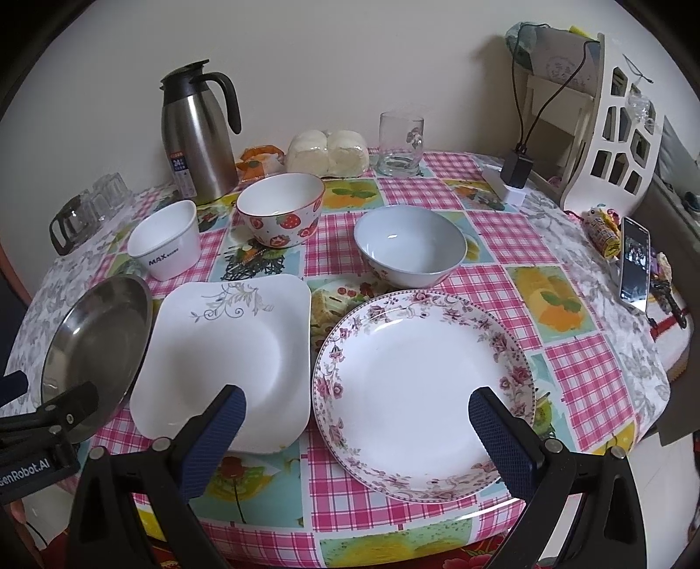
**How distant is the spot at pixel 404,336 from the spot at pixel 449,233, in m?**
About 0.127 metres, straight-line.

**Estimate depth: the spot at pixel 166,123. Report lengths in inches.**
Somewhere near 11.5 inches.

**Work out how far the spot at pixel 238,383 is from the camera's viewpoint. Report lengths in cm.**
Approximately 21.1 centimetres.

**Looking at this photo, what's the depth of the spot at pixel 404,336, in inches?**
Roughly 9.4 inches from the viewpoint.

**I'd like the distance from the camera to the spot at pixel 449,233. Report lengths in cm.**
27.4 centimetres or so.

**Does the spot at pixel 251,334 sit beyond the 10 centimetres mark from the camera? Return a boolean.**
true

